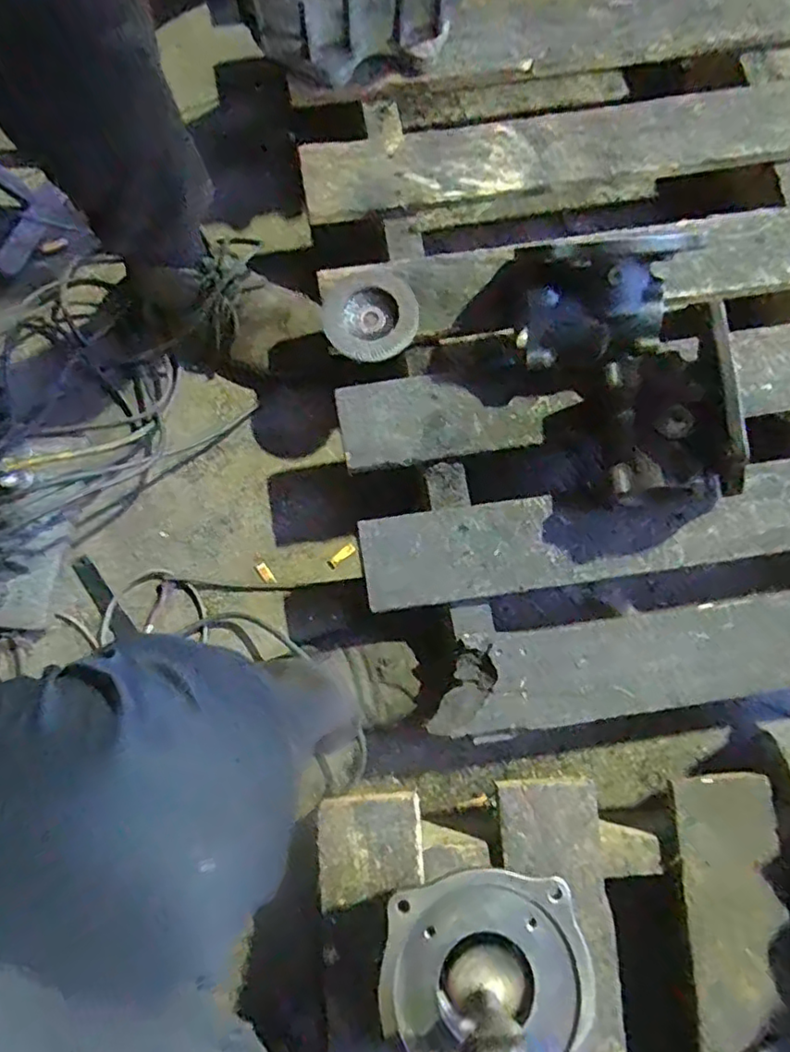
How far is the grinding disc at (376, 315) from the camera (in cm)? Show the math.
Endpoints: (321, 315), (420, 315)
True span ≈ 10.1 cm
Apparent span = 420 − 321 = 99 px
Focal length ≈ 610 px
Depth = focal length × true span / apparent span = 610 × 10.1 / 99 = 62.2 cm
